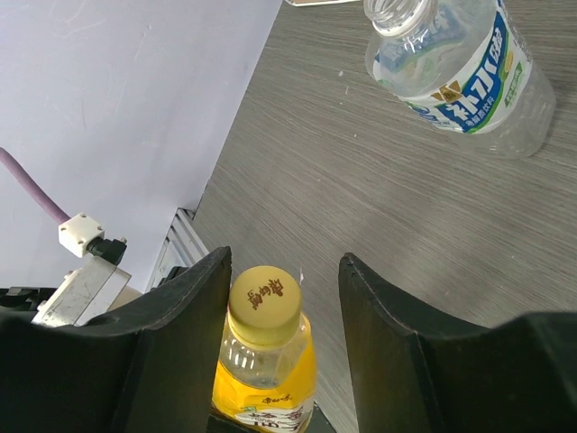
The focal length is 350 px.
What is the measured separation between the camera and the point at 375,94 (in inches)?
16.12

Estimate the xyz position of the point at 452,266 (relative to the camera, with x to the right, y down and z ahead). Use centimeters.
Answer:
(14.5, 4.5, 31.3)

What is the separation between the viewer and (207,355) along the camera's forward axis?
11.0cm

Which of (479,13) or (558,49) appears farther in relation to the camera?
(558,49)

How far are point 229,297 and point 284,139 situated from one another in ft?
1.35

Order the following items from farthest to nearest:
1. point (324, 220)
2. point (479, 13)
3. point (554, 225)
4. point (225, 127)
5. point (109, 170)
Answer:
point (225, 127)
point (109, 170)
point (324, 220)
point (554, 225)
point (479, 13)

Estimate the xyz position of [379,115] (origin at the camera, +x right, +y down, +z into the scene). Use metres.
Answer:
(0.102, -0.114, 0.401)

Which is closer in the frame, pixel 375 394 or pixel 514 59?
pixel 375 394

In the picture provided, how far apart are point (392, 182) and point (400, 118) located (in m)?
0.07

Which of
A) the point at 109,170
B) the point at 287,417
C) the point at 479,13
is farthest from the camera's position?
the point at 109,170

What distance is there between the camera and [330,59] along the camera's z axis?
0.48 meters

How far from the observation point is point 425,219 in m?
0.34

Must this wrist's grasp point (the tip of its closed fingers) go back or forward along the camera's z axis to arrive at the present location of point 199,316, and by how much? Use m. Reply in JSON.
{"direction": "back", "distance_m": 0.051}

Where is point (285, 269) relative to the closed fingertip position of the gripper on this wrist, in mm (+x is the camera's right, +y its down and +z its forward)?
(-3, 53, 326)

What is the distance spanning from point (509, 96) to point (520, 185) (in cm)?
9.8

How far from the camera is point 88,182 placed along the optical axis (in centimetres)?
63.6

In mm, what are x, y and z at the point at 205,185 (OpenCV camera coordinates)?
(-181, -66, 755)

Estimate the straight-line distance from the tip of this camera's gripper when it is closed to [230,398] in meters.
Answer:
0.09

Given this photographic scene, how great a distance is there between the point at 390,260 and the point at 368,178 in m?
0.10

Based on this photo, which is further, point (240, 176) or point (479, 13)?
point (240, 176)

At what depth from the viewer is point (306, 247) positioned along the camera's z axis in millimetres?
453

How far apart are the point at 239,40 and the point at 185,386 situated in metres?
0.67

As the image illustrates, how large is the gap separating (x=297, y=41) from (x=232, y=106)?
20.6cm

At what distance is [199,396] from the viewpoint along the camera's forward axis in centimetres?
10.1

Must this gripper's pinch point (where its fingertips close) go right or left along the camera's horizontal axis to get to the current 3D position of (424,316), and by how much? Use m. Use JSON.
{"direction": "right", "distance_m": 0.033}

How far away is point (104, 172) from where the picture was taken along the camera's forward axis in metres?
0.64

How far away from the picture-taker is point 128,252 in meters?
0.74
